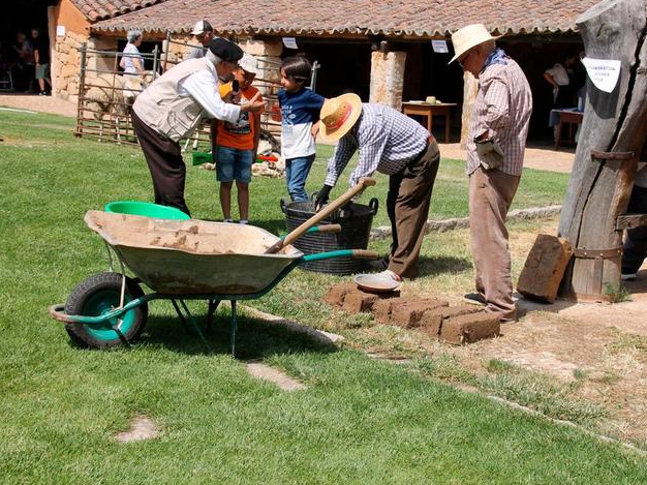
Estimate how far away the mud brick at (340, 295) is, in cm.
619.1
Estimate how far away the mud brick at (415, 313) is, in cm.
578.1
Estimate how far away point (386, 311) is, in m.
5.887
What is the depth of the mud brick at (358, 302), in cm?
602.7
